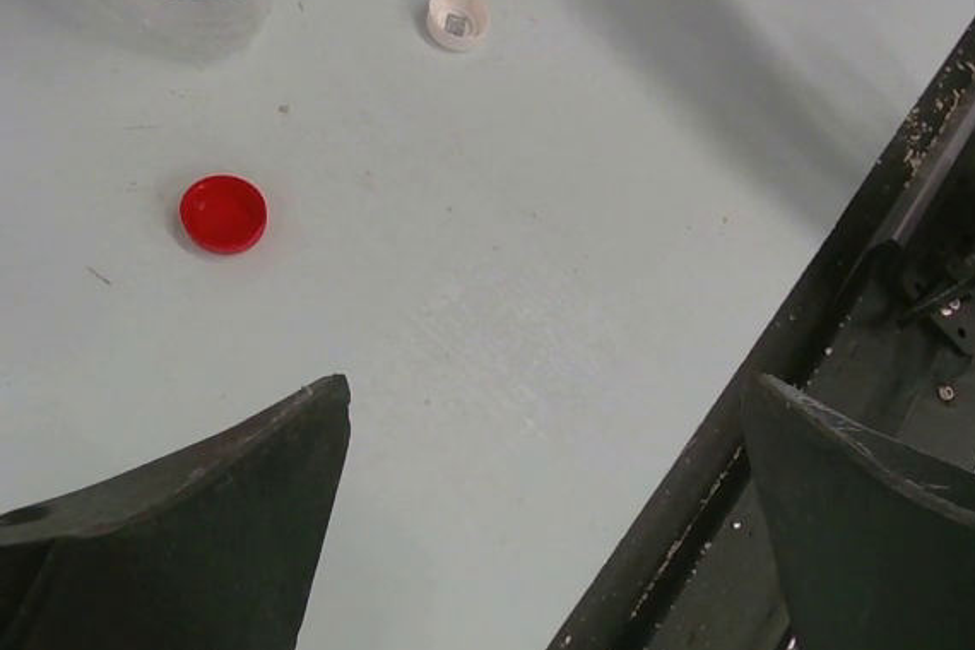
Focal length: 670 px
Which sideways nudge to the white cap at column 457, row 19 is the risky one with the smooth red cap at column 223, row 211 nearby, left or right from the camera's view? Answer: left
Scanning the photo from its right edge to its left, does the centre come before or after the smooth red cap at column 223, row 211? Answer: before
